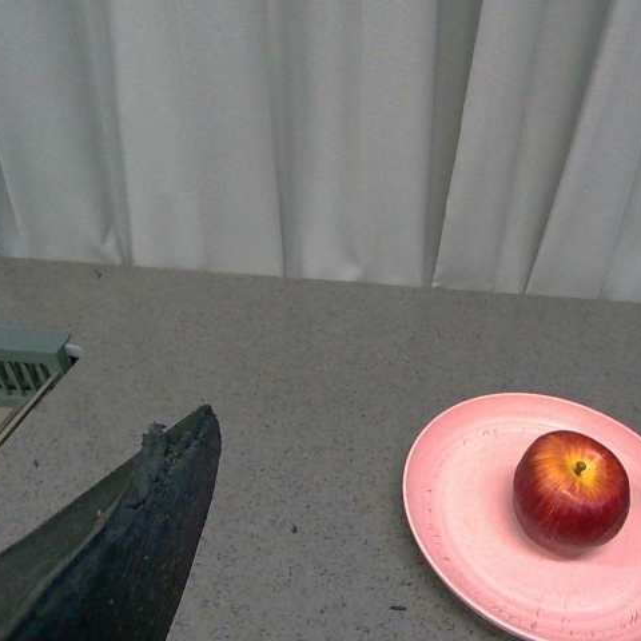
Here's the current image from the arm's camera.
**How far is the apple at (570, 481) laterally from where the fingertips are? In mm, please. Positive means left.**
-114

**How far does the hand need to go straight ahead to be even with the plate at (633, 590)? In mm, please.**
147

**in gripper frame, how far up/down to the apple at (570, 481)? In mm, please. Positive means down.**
202

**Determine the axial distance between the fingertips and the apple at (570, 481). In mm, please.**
181

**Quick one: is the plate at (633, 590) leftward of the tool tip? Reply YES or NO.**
NO

